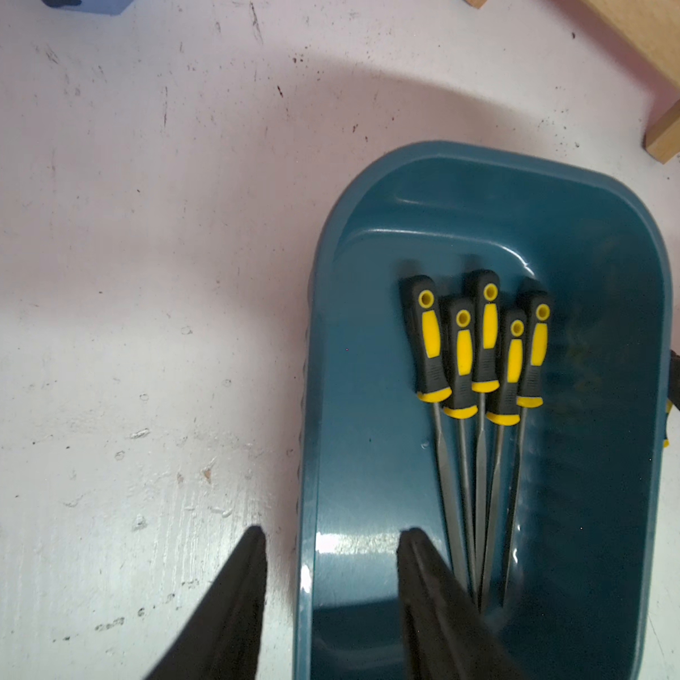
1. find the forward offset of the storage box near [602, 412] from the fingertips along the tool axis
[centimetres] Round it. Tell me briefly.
9cm along the approach axis.
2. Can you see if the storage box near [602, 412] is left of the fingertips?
No
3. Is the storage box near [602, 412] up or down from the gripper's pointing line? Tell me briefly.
The gripper should go down.
